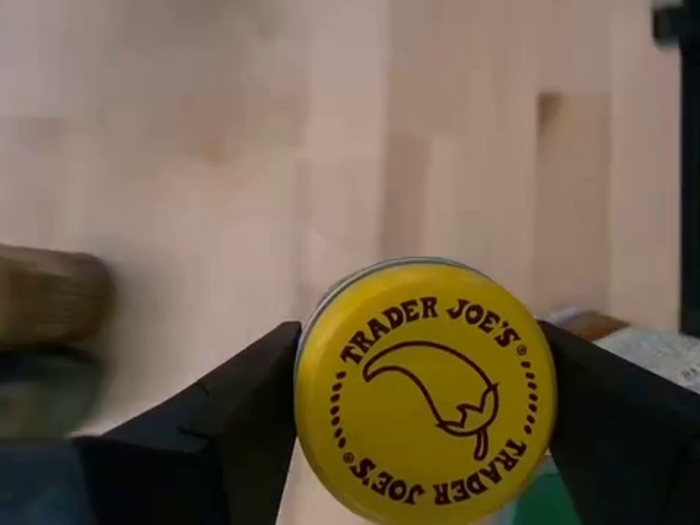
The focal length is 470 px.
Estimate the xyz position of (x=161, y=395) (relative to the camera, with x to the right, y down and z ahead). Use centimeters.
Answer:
(-10.7, 7.6, 27.1)

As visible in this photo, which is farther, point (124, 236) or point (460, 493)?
point (124, 236)

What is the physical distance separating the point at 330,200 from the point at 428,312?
20.8 cm

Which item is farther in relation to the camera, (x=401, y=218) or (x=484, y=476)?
(x=401, y=218)

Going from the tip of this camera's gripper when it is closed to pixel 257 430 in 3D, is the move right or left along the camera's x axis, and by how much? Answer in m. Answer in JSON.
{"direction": "left", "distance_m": 0.029}

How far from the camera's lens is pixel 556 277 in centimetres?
27.8

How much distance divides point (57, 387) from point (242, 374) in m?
0.20

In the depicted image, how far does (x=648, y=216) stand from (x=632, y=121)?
0.197 feet

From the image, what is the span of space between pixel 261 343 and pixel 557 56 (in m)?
0.28

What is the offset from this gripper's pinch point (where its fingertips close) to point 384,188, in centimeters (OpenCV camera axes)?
(0.7, -6.4, 17.3)

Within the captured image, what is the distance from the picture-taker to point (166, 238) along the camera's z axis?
27.8 cm

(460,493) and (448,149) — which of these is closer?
(460,493)

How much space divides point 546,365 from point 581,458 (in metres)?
0.02

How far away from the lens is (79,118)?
28.4cm

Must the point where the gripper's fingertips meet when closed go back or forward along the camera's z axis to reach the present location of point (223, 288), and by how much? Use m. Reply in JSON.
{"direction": "forward", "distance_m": 0.167}

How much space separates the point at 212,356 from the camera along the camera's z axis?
0.896 ft

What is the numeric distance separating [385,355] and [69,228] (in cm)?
26.3

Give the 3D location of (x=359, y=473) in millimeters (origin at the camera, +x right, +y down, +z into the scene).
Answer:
(2, 36, 79)

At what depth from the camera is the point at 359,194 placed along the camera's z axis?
0.923 ft

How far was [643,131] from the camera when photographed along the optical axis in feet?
0.94

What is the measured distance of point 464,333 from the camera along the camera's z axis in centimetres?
8.0

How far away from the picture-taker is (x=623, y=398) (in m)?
0.07

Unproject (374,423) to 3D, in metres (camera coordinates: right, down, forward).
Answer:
(0.004, 0.027, 0.079)

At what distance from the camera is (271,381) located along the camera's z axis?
80 mm

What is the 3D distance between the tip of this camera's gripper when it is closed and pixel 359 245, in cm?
17.3
